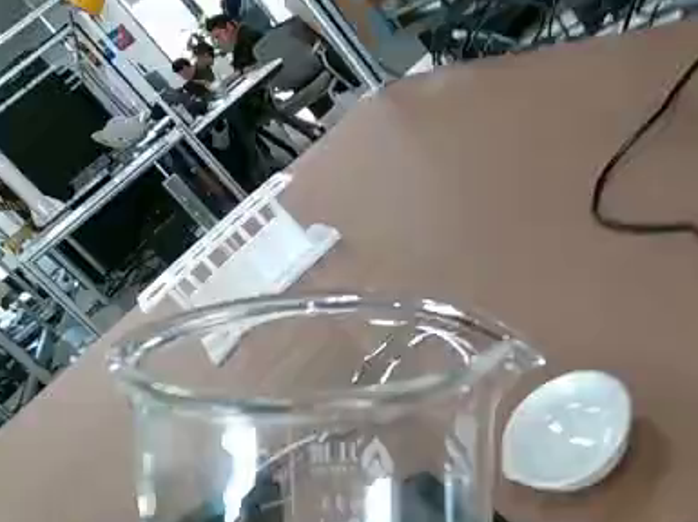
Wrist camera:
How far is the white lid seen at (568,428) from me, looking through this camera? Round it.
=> The camera is 34 centimetres from the white lid seen at (568,428).
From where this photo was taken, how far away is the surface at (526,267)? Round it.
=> Approximately 52 centimetres.
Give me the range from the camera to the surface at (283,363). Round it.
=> The camera is 15 centimetres from the surface at (283,363).
